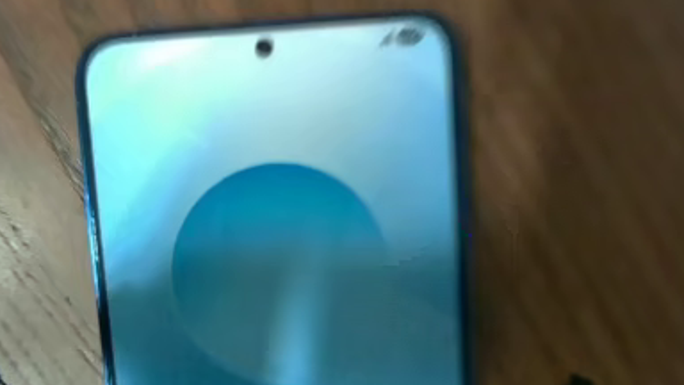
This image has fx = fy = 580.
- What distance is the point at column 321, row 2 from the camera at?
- 0.125 m
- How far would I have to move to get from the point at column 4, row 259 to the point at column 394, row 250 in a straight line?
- 0.085 m
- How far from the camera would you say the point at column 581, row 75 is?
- 0.133 m
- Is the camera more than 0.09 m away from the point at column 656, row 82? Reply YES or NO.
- YES
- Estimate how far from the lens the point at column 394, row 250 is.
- 0.124 m
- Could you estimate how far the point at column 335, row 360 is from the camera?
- 0.124 m
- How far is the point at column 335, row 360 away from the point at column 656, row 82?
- 0.092 m
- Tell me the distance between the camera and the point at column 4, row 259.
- 0.118 m
